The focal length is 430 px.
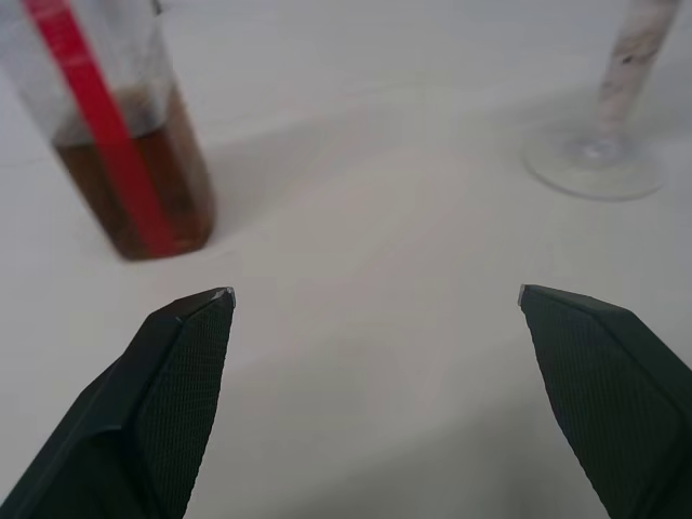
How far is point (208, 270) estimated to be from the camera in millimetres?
205

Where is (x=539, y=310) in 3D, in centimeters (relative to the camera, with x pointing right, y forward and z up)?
(4.3, 9.5, -1.1)

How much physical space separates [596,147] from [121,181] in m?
0.259

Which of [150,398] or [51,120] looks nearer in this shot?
[150,398]

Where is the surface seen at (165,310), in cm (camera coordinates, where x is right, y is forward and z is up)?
(-3.4, 7.9, -0.9)

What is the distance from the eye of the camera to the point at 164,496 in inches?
2.53

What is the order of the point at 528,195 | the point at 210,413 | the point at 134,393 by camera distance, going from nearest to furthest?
1. the point at 134,393
2. the point at 210,413
3. the point at 528,195

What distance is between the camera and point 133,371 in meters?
0.063

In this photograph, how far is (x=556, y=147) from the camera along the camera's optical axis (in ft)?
0.839

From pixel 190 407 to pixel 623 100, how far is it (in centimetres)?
26.9

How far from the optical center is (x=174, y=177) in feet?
0.611

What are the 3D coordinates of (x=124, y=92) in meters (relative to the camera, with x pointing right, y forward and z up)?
(-0.084, 0.159, 0.065)

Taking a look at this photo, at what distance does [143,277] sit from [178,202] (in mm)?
42

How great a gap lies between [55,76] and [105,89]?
16mm

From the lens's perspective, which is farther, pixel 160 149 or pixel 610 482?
pixel 160 149

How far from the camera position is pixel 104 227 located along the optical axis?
19.6 cm

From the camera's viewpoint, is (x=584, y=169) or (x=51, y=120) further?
(x=584, y=169)

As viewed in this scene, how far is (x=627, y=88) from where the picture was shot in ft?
0.749

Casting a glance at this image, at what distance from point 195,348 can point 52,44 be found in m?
0.131

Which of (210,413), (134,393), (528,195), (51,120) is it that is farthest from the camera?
(528,195)

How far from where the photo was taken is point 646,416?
0.063m

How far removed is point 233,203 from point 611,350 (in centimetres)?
20.5

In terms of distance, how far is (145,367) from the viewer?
0.064 metres
